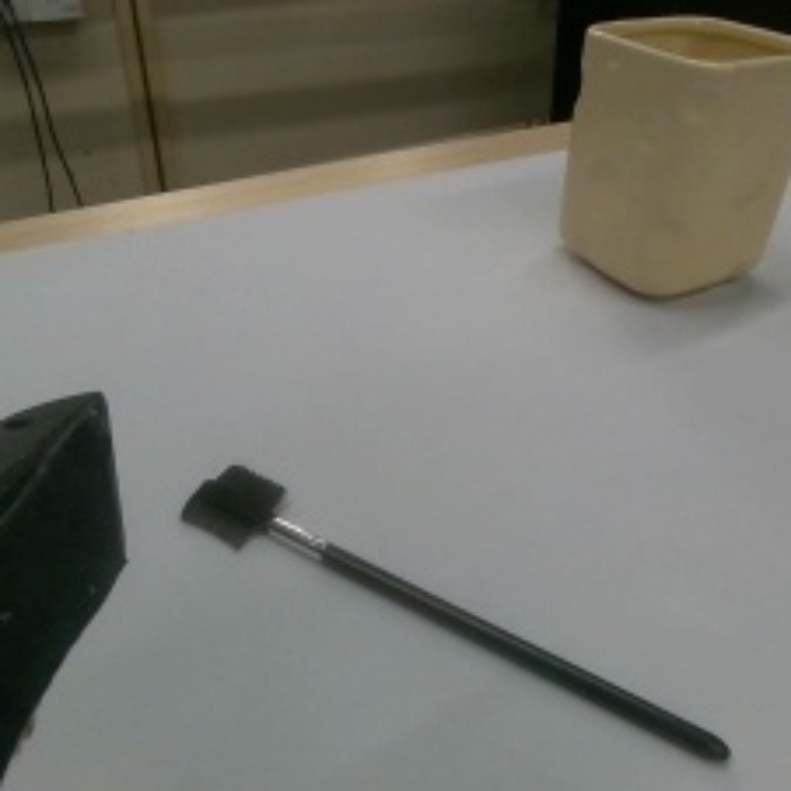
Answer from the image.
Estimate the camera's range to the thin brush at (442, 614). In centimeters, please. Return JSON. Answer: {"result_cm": 20.9}
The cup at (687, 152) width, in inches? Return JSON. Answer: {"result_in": 3.8}
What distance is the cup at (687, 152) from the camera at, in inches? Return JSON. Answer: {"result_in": 12.2}
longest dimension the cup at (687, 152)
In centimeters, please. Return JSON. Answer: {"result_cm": 13.8}
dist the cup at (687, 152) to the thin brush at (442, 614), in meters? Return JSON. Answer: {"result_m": 0.215}
